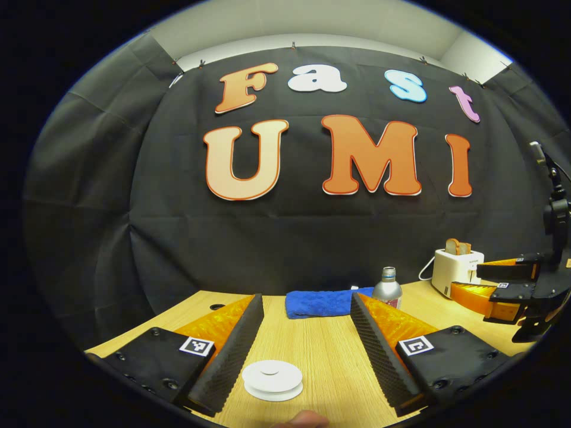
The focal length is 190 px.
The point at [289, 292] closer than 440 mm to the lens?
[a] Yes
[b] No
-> [b] No
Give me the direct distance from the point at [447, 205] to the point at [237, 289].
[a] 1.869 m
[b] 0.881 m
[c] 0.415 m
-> [b] 0.881 m
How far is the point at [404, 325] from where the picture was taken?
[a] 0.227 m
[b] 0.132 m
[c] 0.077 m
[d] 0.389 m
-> [c] 0.077 m
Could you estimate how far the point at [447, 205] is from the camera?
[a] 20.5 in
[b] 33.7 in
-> [a] 20.5 in
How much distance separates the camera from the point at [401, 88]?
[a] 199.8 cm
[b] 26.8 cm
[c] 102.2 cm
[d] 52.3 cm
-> [d] 52.3 cm
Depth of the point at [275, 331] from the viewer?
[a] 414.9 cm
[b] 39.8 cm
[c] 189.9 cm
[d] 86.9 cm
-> [b] 39.8 cm
